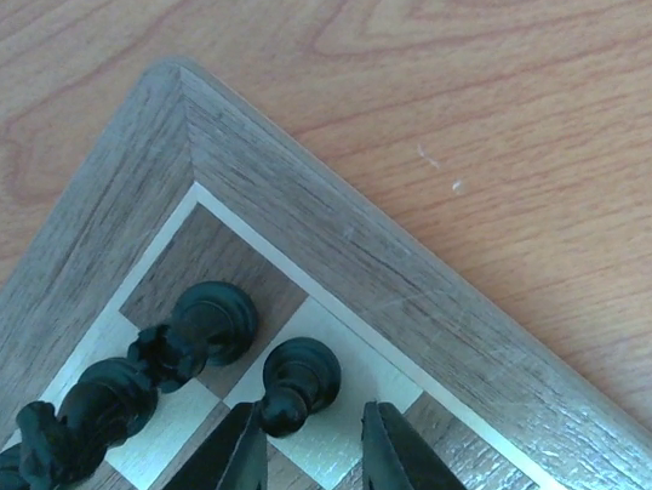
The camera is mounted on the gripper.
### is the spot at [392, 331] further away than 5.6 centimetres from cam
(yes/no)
Yes.

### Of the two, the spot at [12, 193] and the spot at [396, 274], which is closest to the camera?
The spot at [396, 274].

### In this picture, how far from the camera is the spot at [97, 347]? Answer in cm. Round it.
10 centimetres.

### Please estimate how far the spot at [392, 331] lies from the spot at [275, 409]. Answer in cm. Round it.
3 centimetres.

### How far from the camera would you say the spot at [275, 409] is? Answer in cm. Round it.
8 centimetres.

